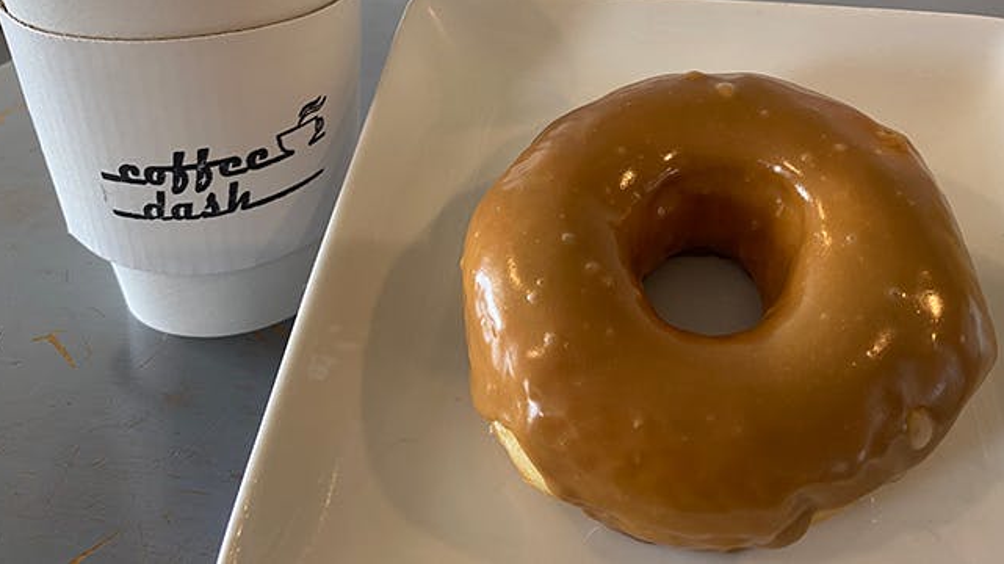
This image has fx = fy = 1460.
Estimate the doughnut near <733, 392>'s real width, not how big it looks in the image. -> 9.8 centimetres
